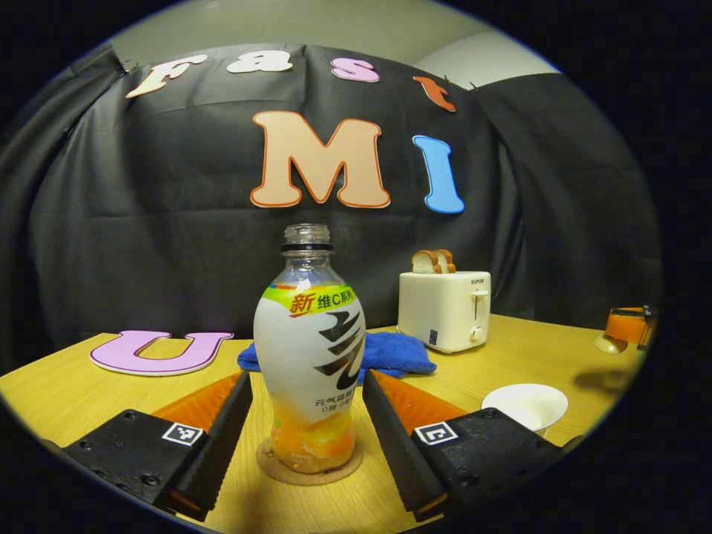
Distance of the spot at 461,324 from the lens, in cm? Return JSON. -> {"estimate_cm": 42.1}
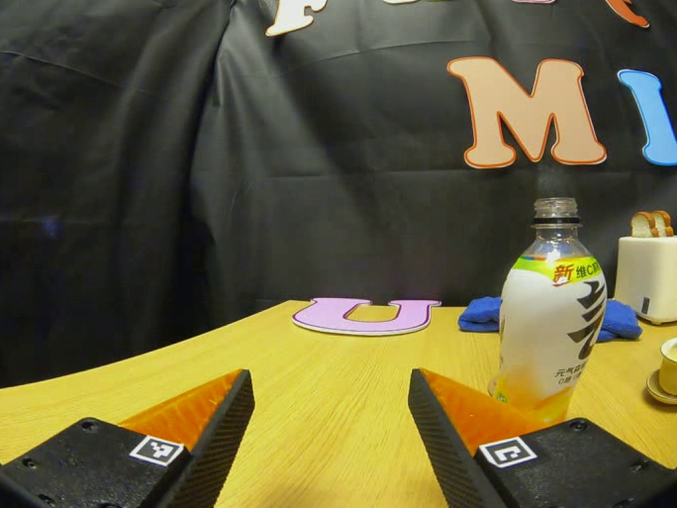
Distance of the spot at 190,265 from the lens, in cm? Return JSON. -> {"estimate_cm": 79.1}
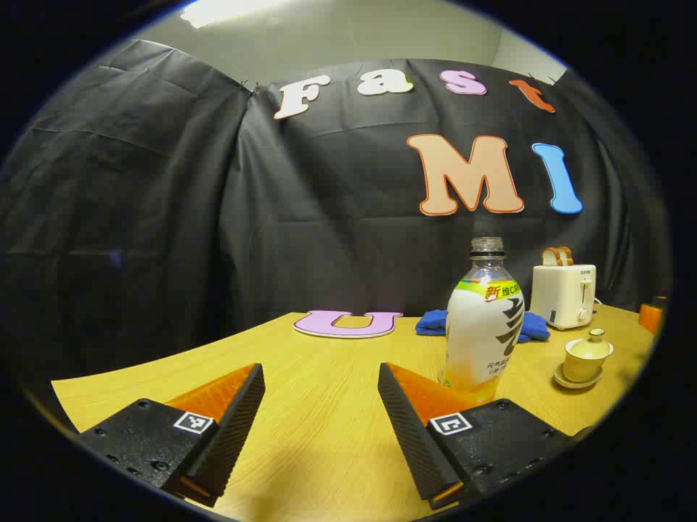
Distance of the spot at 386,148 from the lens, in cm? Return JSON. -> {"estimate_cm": 71.6}
